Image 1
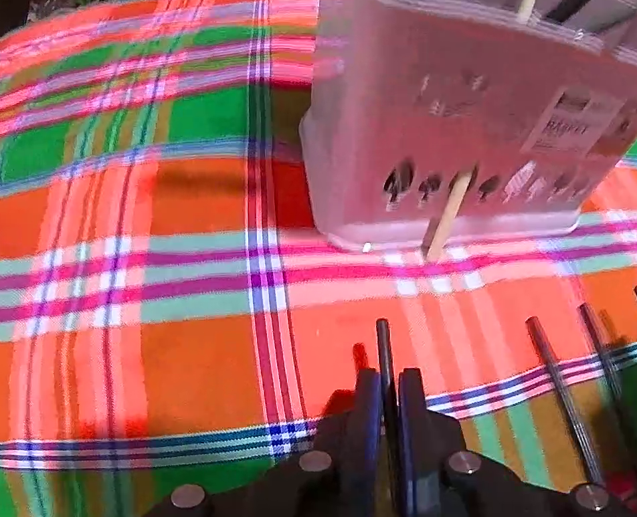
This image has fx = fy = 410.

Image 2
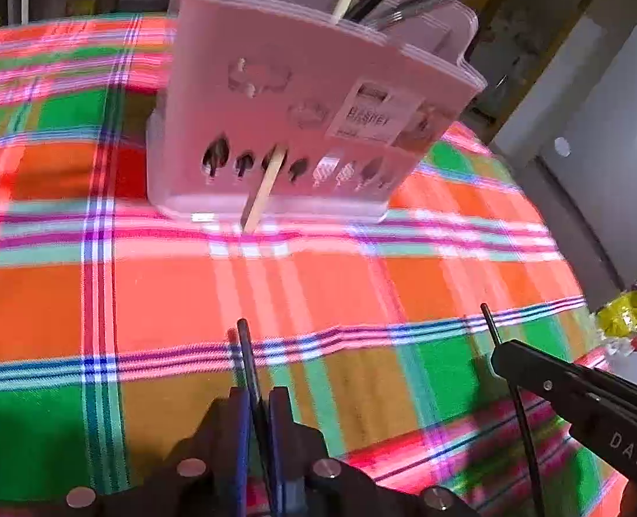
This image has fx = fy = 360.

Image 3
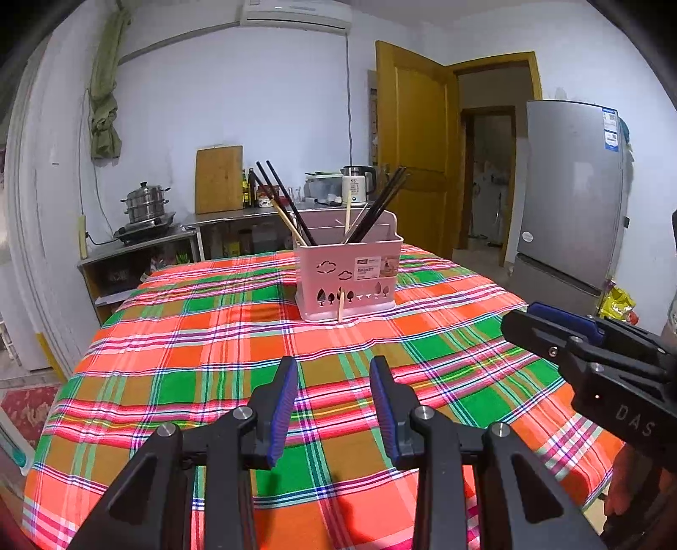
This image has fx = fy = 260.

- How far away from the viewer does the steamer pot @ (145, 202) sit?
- The range from the camera to the steamer pot @ (145, 202) is 107 cm.
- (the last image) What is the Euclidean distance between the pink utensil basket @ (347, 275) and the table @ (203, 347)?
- The straight-line distance between the pink utensil basket @ (347, 275) and the table @ (203, 347) is 21 cm.
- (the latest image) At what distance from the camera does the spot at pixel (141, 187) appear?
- The camera is separated from the spot at pixel (141, 187) by 106 cm.
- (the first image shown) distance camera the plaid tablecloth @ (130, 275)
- Relative to the camera, the plaid tablecloth @ (130, 275) sits at a depth of 16 cm.
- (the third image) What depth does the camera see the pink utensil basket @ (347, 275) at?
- Seen from the camera, the pink utensil basket @ (347, 275) lies at a depth of 35 cm.
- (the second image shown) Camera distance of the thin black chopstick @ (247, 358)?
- The distance between the camera and the thin black chopstick @ (247, 358) comes out to 13 cm.
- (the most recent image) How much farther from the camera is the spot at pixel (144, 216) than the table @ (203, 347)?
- Along the optical axis, the spot at pixel (144, 216) lies beyond the table @ (203, 347) by 80 cm.
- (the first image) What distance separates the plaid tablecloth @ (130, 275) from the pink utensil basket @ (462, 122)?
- The plaid tablecloth @ (130, 275) and the pink utensil basket @ (462, 122) sit about 14 cm from each other.
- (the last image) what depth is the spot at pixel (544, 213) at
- The distance between the lens and the spot at pixel (544, 213) is 82 cm.
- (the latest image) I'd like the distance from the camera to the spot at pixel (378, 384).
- The z-distance from the camera to the spot at pixel (378, 384) is 10 cm.
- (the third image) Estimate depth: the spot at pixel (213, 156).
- The z-distance from the camera to the spot at pixel (213, 156) is 138 cm.
